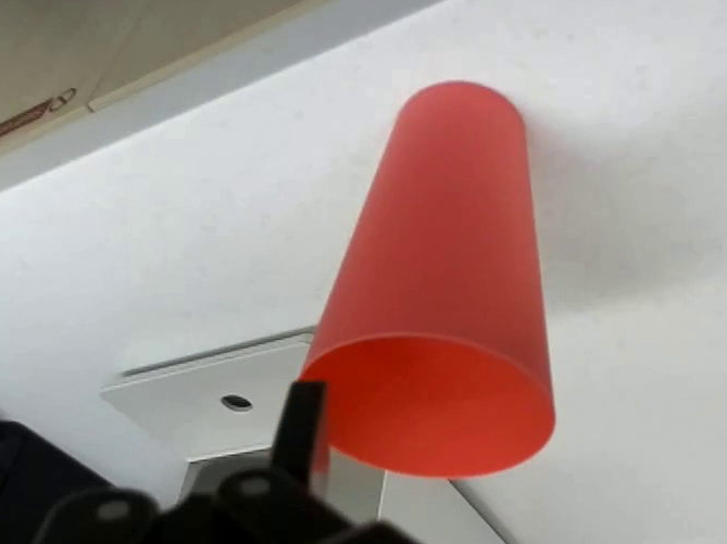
Edge to edge, the red tapered cup near x=466, y=379 spans 7.2 cm.
The longest visible dimension of the red tapered cup near x=466, y=379 is 15.2 cm.
The red tapered cup near x=466, y=379 is at a depth of 29.9 cm.
